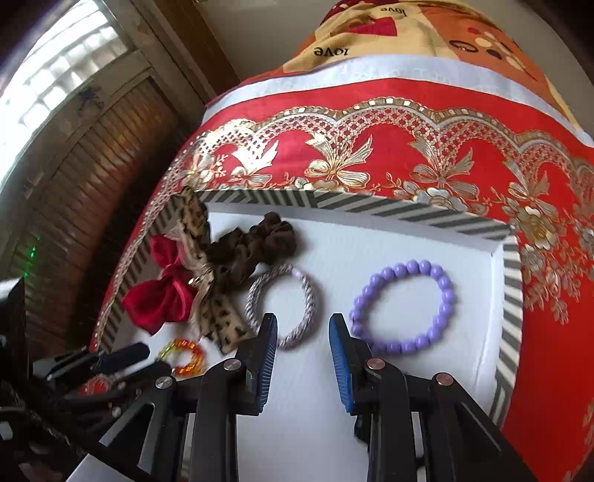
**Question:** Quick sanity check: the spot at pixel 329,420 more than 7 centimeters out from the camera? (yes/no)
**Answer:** yes

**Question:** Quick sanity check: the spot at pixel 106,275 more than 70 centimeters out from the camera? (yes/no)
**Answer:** no

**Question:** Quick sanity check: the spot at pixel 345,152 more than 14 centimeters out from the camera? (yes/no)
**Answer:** yes

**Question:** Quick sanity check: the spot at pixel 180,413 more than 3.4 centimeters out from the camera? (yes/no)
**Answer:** yes

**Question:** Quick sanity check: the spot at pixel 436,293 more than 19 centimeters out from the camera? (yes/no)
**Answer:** no

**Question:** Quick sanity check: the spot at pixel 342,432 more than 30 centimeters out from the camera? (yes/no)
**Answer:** no

